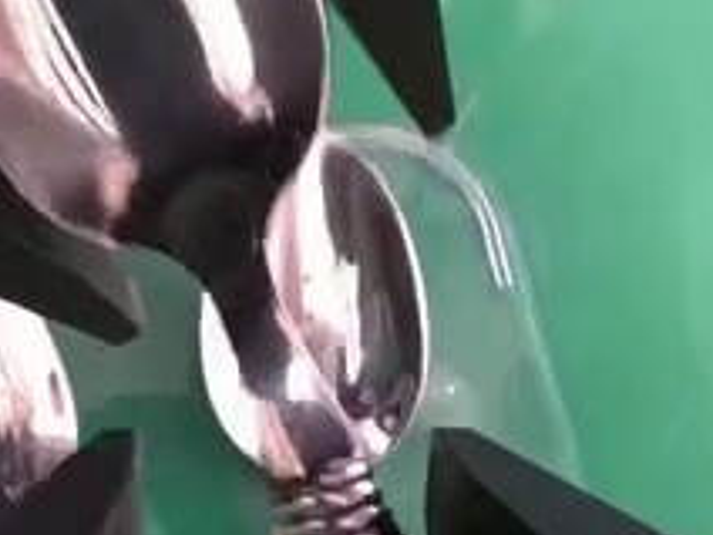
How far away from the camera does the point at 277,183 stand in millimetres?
108

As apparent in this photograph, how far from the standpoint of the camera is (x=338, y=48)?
0.804 feet

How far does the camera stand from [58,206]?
104 millimetres

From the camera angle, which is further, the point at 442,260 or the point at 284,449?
the point at 442,260

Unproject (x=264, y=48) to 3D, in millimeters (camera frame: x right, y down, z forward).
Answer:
(-9, -21, 104)

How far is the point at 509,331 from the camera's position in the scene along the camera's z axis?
22.4cm

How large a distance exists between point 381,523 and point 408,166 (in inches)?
5.54

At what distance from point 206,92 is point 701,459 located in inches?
5.94

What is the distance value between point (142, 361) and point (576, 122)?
11.6 cm

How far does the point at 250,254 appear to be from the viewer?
0.11 m

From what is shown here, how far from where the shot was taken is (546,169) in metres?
0.25

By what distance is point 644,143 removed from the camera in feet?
0.85

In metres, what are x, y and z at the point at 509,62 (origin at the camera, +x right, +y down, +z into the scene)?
(0.034, -0.047, 0.262)

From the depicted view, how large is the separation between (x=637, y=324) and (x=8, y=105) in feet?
0.53

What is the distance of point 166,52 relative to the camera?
0.330ft

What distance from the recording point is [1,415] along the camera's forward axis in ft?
0.57

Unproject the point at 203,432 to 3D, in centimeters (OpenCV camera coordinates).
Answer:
(-2.8, 3.0, 19.6)

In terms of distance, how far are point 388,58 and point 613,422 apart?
124 millimetres

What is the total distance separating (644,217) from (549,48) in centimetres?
4.8
